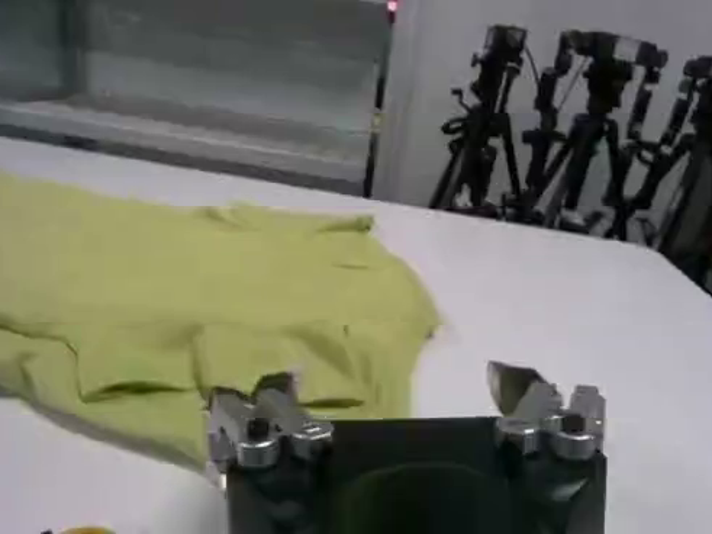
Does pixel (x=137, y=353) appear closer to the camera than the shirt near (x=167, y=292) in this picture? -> yes
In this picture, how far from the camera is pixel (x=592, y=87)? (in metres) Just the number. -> 1.106
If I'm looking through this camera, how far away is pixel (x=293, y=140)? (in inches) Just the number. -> 48.6
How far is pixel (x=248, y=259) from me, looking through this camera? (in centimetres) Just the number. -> 43.3
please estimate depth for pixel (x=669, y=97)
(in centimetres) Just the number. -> 126.7
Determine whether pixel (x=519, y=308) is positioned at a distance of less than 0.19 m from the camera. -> no
